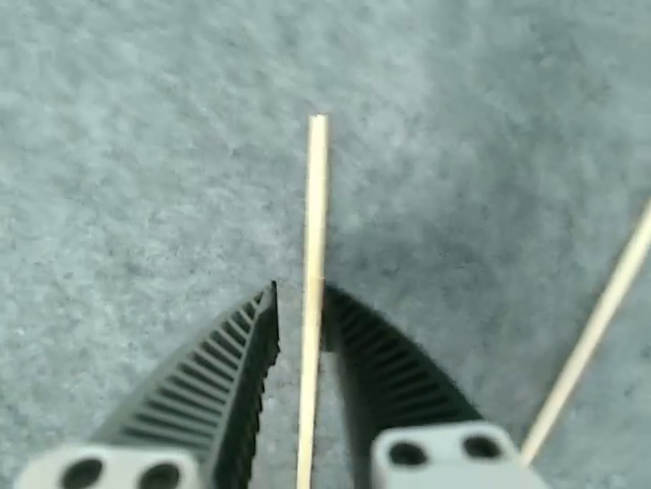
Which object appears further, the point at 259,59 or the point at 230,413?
the point at 259,59

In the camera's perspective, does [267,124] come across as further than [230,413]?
Yes

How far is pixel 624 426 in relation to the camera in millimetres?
199

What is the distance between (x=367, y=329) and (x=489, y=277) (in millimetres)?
79

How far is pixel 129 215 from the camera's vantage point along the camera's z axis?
15.3 cm

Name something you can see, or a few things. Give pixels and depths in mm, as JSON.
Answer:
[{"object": "chopstick", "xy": [317, 204], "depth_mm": 155}]

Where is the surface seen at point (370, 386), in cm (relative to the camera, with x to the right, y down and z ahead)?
(0.9, 2.8, 9.2)

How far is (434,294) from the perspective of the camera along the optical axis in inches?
6.69

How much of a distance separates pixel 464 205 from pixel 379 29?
6.3 centimetres

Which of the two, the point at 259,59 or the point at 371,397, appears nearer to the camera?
the point at 371,397

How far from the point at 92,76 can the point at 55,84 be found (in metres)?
0.011

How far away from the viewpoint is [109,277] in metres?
0.159

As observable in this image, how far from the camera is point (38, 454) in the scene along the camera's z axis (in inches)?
7.18

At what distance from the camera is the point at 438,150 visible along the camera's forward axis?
0.152 m

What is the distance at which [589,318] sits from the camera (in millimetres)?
179

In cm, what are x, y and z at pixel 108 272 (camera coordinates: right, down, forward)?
(-7.4, 0.9, 15.9)

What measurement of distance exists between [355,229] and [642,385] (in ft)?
0.466

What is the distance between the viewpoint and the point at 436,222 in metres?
0.160
